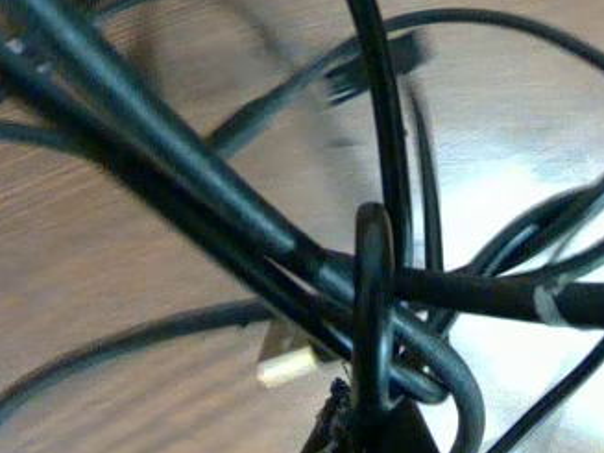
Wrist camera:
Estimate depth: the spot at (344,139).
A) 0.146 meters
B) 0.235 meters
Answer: B)
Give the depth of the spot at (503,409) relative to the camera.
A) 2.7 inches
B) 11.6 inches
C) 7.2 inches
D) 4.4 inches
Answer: B)
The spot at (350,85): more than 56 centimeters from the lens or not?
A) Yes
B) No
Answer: B)
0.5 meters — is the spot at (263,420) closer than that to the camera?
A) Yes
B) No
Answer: A)
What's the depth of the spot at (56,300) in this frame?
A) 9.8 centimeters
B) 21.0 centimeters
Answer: B)
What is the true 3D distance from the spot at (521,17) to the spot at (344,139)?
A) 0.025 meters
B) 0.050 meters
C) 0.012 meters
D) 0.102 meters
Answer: D)
